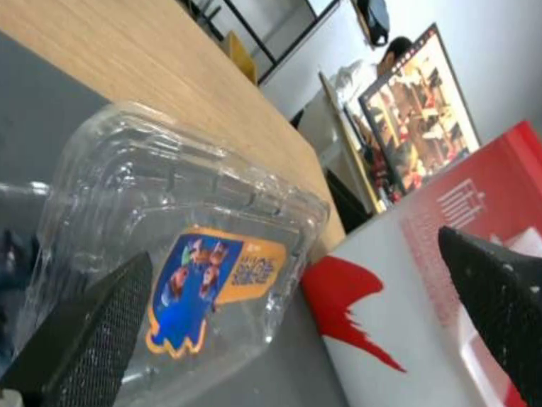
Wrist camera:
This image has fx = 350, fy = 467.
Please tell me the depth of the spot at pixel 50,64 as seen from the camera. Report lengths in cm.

26.3 cm

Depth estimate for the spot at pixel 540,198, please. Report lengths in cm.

33.6 cm

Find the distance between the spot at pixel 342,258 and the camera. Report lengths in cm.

44.0 cm

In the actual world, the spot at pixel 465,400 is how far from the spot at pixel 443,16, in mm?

3653 mm

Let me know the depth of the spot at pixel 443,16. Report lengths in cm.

336.2 cm

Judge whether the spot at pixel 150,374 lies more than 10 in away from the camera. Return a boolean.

false

